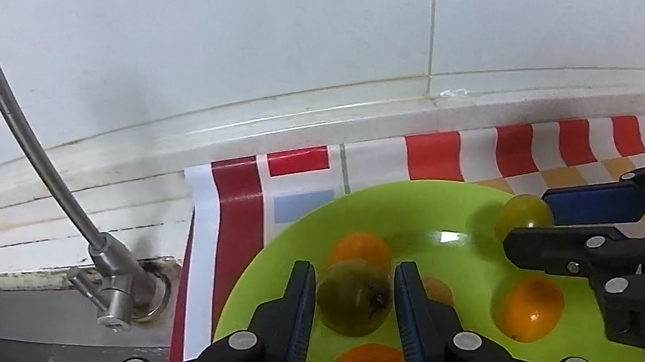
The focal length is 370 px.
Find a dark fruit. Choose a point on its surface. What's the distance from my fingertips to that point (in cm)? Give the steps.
Where the fingertips would meet: at (353, 274), depth ≈ 13.1 cm
Dark fruit: at (353, 295), depth ≈ 11.6 cm
Forward = object depth - fingertip depth = 11.6 - 13.1 = -1.5 cm
Right of the fingertips ≈ 0.0 cm
Down from the fingertips ≈ 0.3 cm
Total distance = √(forward² + right² + down²) = √((-1.5)² + 0.0² + 0.3²) = 1.5 cm
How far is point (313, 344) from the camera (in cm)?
17.0
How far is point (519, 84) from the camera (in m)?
0.263
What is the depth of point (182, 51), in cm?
20.2
